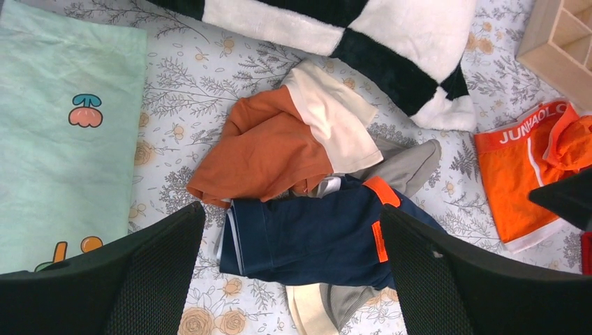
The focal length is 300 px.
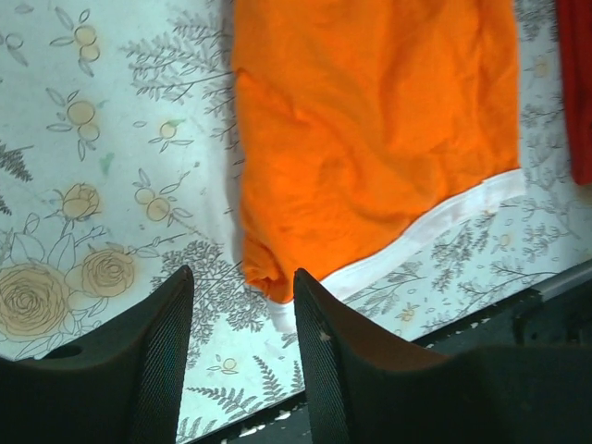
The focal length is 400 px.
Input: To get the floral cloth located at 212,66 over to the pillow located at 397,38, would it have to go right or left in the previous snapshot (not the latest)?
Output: Right
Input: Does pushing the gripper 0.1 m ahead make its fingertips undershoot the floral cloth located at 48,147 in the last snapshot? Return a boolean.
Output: False
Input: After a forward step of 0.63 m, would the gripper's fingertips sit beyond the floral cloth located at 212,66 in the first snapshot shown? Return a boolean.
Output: True
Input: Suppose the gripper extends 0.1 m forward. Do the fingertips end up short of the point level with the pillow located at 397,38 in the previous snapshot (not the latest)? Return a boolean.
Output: True
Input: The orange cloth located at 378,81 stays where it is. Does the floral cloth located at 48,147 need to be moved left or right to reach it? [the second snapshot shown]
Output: Right
